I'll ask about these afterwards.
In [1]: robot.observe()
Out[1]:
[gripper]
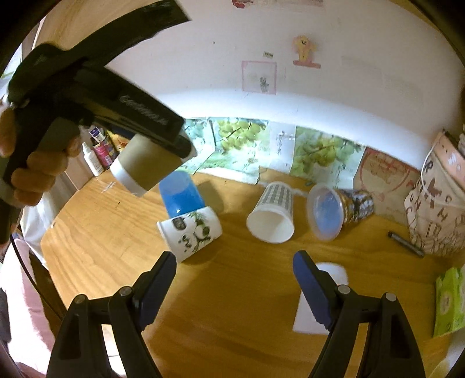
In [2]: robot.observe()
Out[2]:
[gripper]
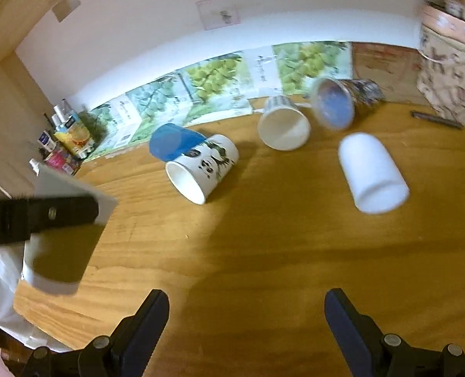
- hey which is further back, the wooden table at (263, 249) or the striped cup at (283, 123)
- The striped cup is further away.
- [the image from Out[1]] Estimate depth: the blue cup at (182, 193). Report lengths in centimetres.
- Around 30.5 centimeters.
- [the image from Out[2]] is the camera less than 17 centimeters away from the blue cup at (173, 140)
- No.
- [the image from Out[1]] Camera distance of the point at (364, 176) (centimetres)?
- Estimated at 33.1 centimeters.
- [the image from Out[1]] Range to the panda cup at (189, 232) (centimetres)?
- Roughly 24.2 centimeters.
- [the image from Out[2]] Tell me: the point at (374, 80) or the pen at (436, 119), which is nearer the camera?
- The closer one is the pen at (436, 119).
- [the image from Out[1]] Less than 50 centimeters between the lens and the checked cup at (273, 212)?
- Yes.
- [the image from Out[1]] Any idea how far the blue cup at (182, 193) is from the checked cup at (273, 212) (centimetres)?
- Approximately 16.2 centimeters.
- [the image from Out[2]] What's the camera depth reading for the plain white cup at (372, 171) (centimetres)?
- Roughly 22.1 centimeters.
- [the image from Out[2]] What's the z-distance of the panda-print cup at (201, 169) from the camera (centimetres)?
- Approximately 29.6 centimeters.
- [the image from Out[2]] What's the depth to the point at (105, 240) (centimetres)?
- Maybe 35.6 centimeters.
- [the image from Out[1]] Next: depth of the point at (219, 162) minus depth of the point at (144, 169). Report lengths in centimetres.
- Just about 28.0 centimeters.
